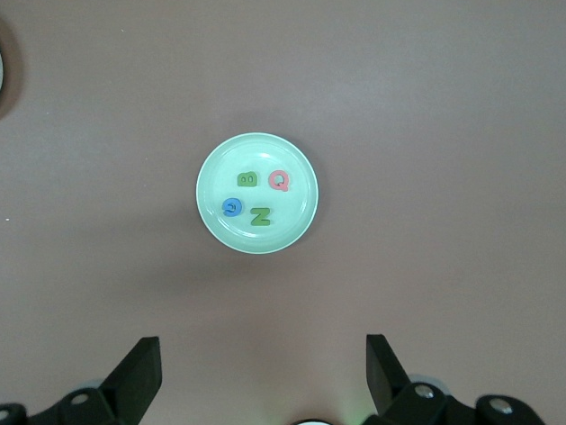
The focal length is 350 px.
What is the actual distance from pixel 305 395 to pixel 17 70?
0.76 m

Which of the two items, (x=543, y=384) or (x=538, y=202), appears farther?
(x=543, y=384)

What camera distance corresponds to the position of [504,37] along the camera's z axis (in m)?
0.54

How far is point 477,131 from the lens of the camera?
564mm

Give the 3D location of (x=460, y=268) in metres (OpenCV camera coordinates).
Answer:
(0.313, 0.099, 0.608)

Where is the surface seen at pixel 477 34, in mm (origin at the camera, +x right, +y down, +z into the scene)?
(303, -277, 536)

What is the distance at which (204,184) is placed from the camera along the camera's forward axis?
570 millimetres

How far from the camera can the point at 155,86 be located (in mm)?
562

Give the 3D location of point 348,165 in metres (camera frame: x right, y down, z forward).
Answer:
(0.109, -0.079, 0.579)

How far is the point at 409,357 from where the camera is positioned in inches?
25.30

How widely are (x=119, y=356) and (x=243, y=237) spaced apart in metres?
0.34

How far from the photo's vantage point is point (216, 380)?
2.169 ft

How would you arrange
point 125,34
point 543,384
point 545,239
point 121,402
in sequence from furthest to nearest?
point 543,384, point 545,239, point 125,34, point 121,402

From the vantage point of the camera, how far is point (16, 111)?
0.57 meters

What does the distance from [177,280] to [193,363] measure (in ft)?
0.55

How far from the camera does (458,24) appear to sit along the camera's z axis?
0.53 m

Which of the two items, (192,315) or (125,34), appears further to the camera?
(192,315)

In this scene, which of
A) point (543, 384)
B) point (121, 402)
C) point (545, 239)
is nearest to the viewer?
point (121, 402)

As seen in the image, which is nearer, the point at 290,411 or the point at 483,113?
the point at 483,113

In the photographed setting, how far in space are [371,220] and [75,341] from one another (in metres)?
0.59

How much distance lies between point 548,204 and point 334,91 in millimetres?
413

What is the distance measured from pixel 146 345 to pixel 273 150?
1.510 feet

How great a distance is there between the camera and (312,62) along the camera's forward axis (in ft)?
1.80
